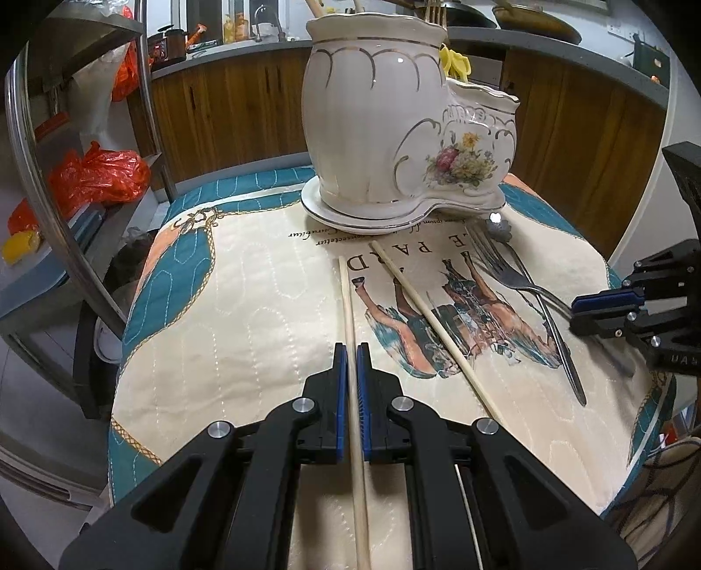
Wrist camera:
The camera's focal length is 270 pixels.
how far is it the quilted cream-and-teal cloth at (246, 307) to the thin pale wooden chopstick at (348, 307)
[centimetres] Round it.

around 6 cm

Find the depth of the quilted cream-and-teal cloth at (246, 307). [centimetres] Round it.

around 15 cm

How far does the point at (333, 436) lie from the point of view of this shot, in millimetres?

around 67 mm

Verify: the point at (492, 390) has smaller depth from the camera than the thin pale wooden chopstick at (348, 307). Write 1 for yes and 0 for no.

1

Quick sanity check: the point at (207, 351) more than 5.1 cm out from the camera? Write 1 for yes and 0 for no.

1

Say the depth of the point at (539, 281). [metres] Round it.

around 0.17 m

